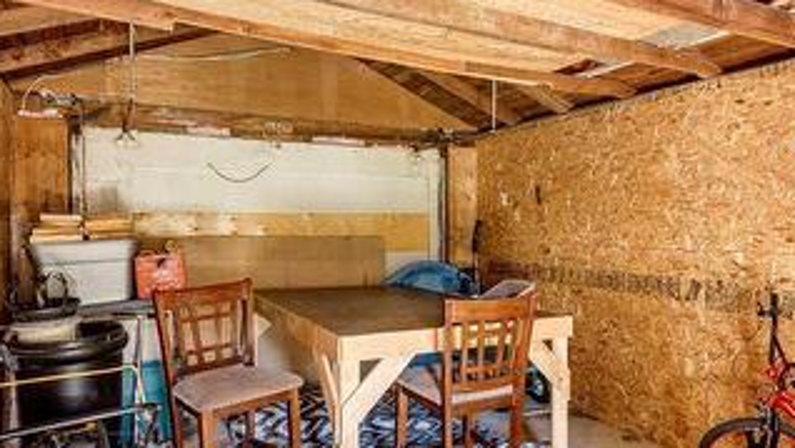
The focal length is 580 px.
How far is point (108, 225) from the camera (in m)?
3.984
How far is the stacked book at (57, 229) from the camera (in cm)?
381.1
